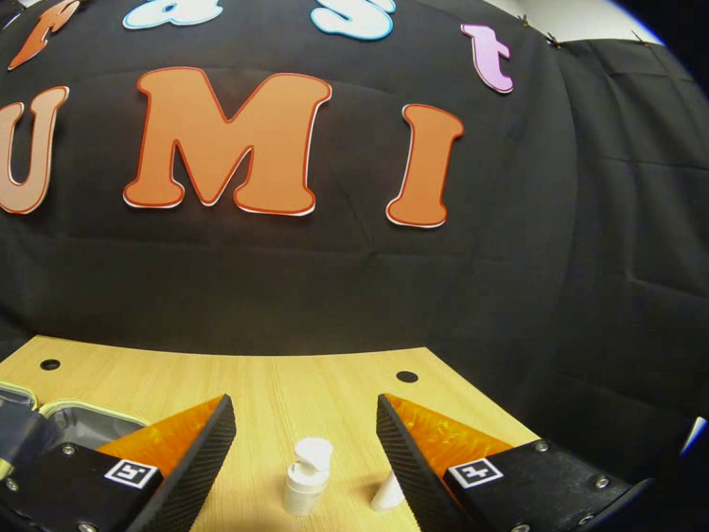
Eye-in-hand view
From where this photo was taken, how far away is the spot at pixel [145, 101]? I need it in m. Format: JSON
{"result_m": 0.356}

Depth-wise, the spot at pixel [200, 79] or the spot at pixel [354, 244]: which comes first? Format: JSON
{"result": "spot at pixel [200, 79]"}

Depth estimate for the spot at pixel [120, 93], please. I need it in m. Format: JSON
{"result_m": 0.330}

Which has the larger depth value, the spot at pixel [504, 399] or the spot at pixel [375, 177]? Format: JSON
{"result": "spot at pixel [504, 399]"}

